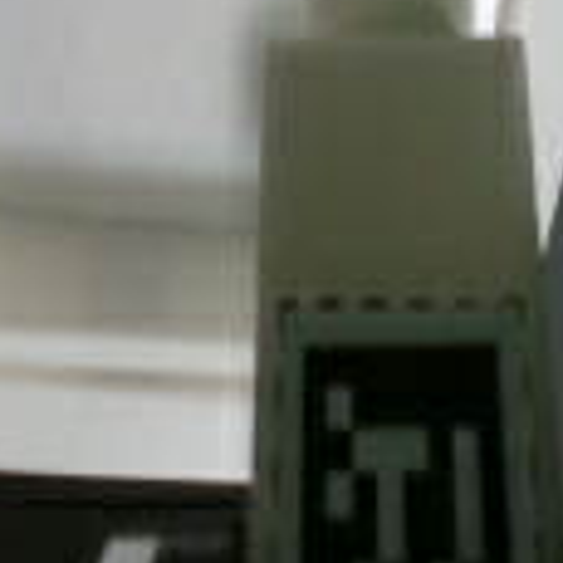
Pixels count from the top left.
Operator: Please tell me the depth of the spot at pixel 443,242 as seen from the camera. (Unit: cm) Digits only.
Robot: 7.9
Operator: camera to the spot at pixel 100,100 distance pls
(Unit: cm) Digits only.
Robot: 20.1
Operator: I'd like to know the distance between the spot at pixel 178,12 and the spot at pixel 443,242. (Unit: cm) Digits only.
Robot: 12.5
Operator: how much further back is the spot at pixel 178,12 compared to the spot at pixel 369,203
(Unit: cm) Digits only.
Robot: 11.1
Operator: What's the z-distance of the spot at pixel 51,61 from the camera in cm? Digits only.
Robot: 19.6
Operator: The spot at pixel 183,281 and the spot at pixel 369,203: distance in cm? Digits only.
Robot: 13.3
